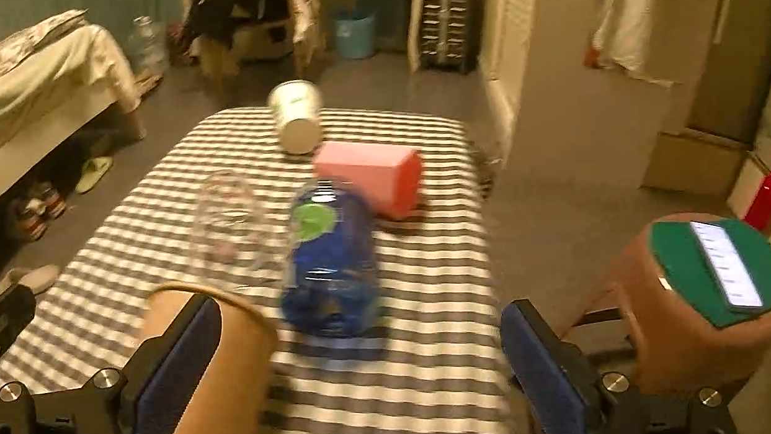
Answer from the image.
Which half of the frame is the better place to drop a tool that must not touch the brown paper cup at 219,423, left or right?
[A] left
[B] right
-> [B]
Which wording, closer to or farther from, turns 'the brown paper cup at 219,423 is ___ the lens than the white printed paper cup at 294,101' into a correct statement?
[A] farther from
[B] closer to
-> [B]
